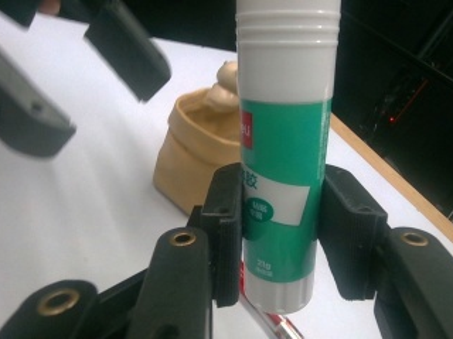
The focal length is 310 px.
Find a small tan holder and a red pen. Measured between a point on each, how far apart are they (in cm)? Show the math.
Small tan holder: pixel (200, 146), depth ≈ 19.4 cm
Red pen: pixel (275, 325), depth ≈ 18.8 cm
Offset across the image ≈ 12.0 cm
Depth offset = 19.4 - 18.8 = 0.6 cm
Total distance = √(offset across the image² + depth offset²) = √(12.0² + 0.6²) = 12.0 cm
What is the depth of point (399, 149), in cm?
195.5
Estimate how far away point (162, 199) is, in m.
0.237
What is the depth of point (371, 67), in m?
1.425
